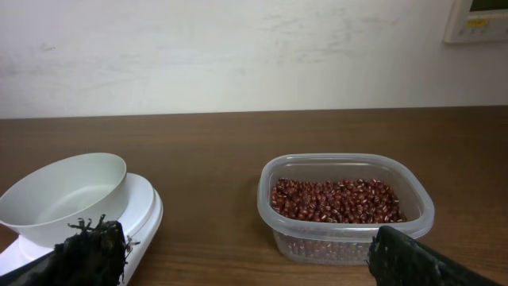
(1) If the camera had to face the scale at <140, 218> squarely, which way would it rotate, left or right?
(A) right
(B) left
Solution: (B)
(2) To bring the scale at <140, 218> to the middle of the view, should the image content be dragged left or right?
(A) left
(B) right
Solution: (B)
